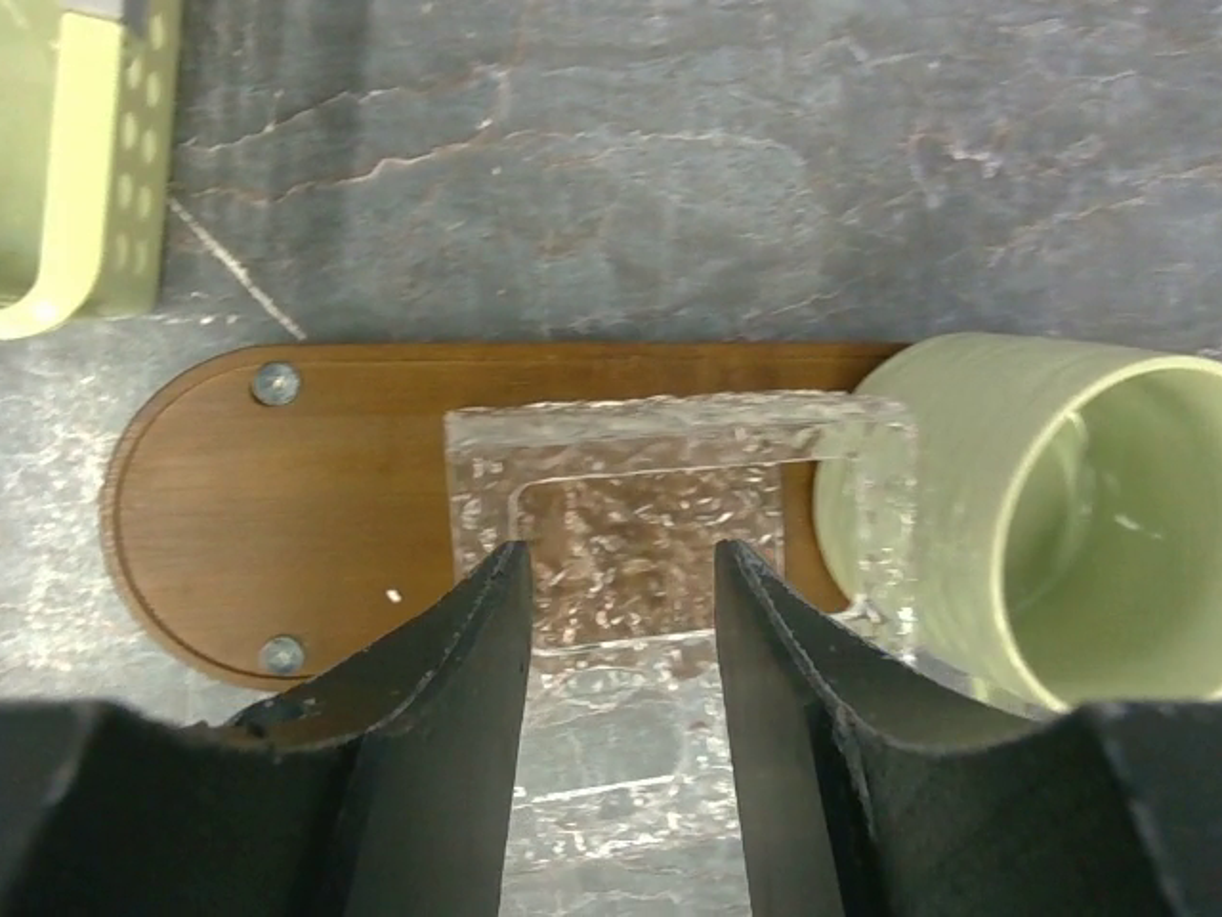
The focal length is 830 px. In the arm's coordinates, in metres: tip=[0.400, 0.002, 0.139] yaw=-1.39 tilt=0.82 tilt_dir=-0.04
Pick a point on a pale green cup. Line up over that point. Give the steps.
Pale green cup: at (1116, 524)
Going straight down, the gripper lands at: (539, 476)
Gap right in the picture ≈ 0.173 m
Gap up in the picture ≈ -0.013 m
Picture right, in the arm's axes = (cos(yaw), sin(yaw)) = (cos(-1.39), sin(-1.39)) = (0.180, -0.984)
Picture up, in the arm's axes = (-sin(yaw), cos(yaw)) = (0.984, 0.180)
Move = gap right · picture right + gap up · picture up = 0.173 · (0.180, -0.984) + (-0.013) · (0.984, 0.180) = (0.018, -0.173) m
Target = tip + move = (0.400, 0.002) + (0.018, -0.173) = (0.418, -0.171) m
Length of the move = √(0.018² + (-0.173)²) = 0.174 m
Lined up to begin with (within 0.02 m)? 0.174 ≥ 0.02, so no
